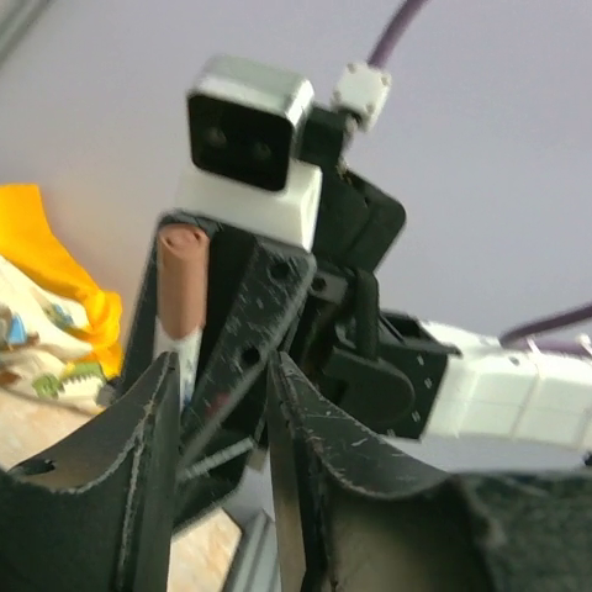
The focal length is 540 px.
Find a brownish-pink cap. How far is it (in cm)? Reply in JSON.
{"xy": [183, 241], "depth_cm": 13.3}
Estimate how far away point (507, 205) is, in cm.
61.7
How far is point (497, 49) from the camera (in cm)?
60.5
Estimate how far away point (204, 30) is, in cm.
70.1
